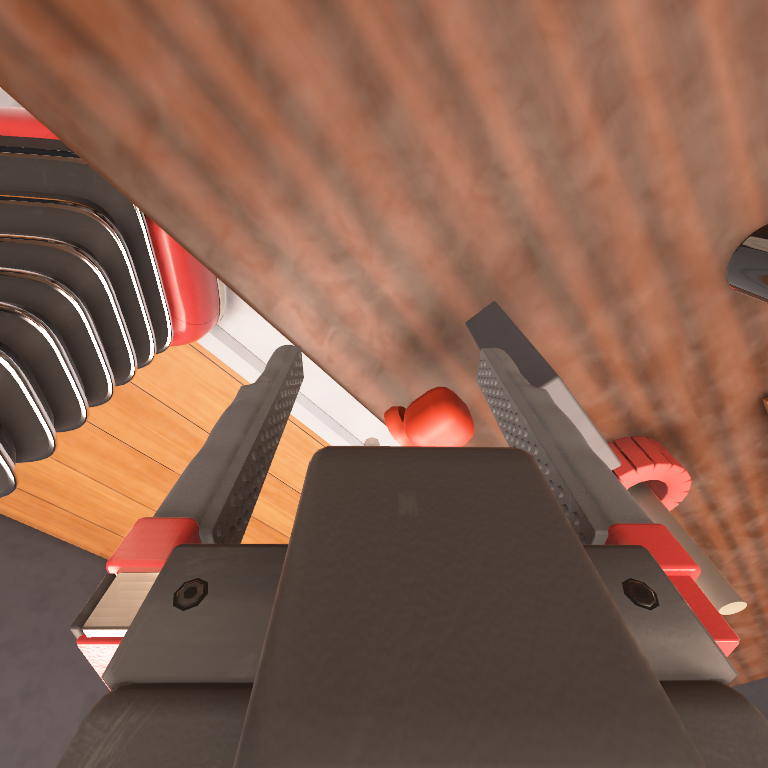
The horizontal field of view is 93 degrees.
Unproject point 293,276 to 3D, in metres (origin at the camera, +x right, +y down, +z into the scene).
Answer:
(-0.084, -0.100, 0.339)

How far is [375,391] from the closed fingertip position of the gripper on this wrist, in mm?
244

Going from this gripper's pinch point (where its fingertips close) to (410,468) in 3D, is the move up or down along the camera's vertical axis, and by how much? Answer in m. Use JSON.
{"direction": "down", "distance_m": 0.020}

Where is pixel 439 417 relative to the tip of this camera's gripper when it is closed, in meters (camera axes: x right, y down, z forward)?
(0.041, 0.036, 0.120)

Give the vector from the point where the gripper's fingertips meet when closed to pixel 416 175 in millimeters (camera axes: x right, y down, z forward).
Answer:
(23, -161, 130)

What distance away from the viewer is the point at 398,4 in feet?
0.802

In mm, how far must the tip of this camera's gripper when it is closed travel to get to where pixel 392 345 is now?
215

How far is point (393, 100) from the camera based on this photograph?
0.892 ft

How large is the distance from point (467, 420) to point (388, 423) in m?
0.075

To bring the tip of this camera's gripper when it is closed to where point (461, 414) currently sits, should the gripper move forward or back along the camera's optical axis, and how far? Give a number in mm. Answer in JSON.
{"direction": "forward", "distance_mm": 124}

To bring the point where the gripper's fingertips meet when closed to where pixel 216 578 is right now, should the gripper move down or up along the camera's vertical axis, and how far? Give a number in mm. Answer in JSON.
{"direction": "down", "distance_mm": 39}

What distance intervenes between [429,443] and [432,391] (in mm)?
45

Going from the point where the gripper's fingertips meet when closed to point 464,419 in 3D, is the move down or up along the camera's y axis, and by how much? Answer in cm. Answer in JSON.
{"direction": "down", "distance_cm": 3.8}

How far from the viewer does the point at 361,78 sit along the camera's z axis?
264 mm

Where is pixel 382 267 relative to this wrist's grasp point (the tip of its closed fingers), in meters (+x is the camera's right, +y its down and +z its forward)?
(-0.005, -0.098, 0.169)

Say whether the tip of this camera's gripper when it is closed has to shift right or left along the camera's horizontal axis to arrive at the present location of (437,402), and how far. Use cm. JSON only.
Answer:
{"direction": "right", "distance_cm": 4.0}

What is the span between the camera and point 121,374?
0.749 meters

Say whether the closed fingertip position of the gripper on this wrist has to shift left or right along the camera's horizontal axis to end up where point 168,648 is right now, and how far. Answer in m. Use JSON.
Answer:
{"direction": "left", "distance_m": 0.031}

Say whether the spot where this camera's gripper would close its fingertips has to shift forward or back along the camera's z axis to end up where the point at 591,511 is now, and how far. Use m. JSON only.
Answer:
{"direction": "back", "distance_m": 0.086}
